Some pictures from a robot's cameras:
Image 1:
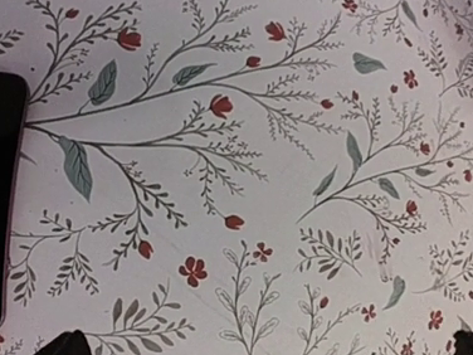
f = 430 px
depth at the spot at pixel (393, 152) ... 0.31 m.
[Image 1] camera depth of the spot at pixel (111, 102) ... 0.25 m.
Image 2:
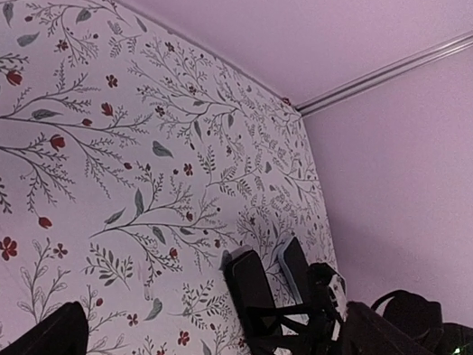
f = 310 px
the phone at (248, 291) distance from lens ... 0.39 m.
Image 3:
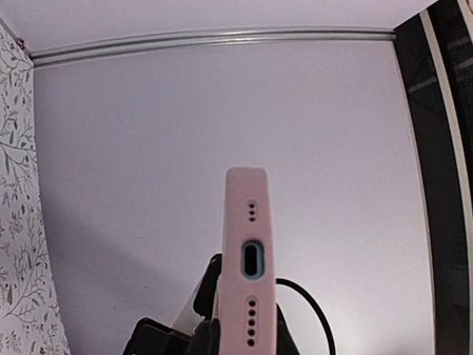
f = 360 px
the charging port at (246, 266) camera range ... 0.09 m.
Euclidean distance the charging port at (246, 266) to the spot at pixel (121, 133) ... 0.72 m.
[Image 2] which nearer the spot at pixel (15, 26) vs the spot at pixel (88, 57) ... The spot at pixel (15, 26).
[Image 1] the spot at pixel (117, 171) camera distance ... 0.25 m.
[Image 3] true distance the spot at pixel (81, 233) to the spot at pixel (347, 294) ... 0.64 m.
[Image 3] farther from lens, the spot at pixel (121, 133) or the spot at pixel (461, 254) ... The spot at pixel (461, 254).
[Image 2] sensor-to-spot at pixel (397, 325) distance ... 0.26 m.
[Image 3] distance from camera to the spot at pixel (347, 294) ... 0.83 m.
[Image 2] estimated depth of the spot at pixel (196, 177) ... 0.39 m.
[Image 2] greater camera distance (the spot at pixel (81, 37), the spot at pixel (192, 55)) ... The spot at pixel (192, 55).
